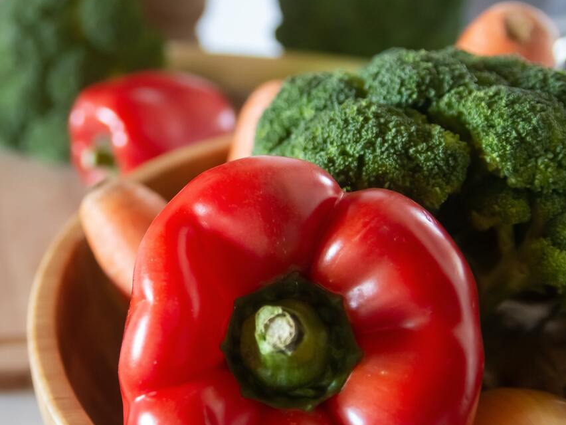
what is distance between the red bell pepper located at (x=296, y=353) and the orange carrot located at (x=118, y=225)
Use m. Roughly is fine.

I'd say 0.11 metres.

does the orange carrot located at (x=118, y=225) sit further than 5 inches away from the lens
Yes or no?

yes

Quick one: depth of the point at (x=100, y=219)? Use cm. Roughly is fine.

It's 34 centimetres away.

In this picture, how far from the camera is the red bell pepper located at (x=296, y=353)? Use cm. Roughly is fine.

It's 24 centimetres away.

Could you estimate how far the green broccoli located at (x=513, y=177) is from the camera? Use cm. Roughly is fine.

Close to 28 centimetres.

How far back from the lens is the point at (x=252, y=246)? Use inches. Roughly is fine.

The depth is 10 inches.

